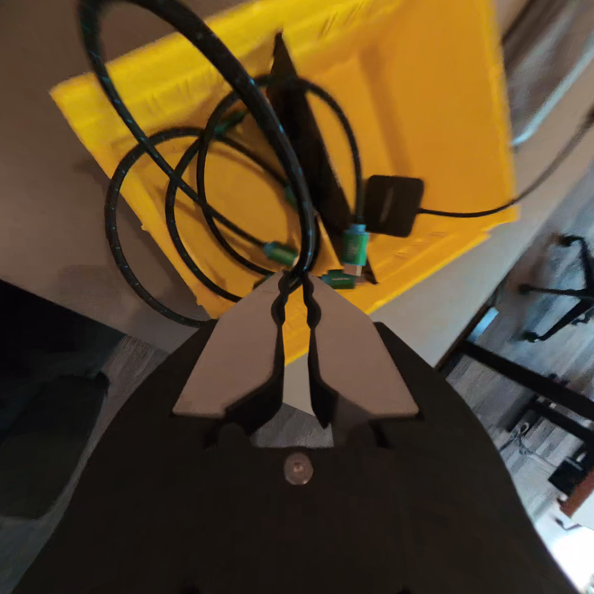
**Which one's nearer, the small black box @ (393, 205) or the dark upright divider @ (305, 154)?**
dark upright divider

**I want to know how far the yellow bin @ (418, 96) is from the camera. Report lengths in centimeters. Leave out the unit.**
24.1

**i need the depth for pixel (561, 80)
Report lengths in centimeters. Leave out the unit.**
31.4

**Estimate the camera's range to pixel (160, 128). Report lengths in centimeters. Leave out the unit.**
19.2

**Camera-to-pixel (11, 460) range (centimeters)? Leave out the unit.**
31.9

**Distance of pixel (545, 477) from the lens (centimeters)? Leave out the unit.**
233.8

